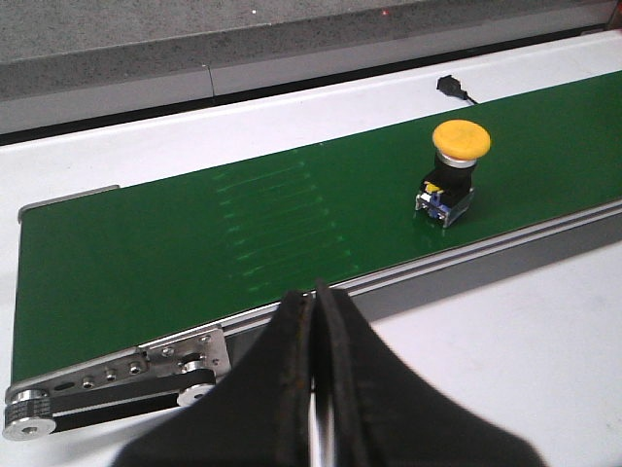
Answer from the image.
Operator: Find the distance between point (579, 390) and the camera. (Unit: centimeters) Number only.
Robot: 35.0
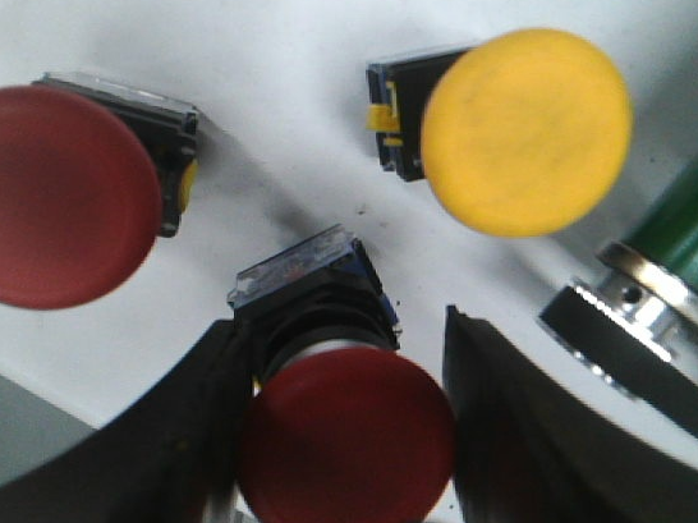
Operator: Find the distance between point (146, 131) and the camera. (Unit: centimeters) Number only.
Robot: 13.5
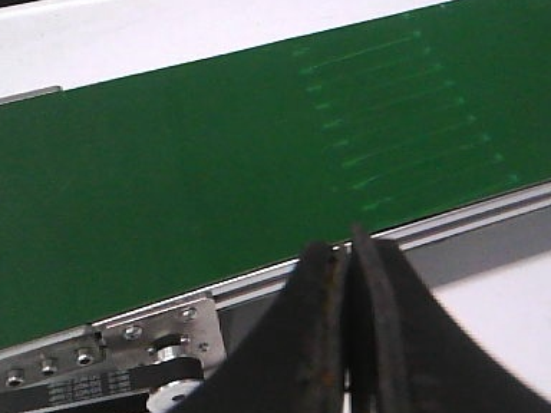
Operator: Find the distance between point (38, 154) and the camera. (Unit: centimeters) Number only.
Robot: 38.0
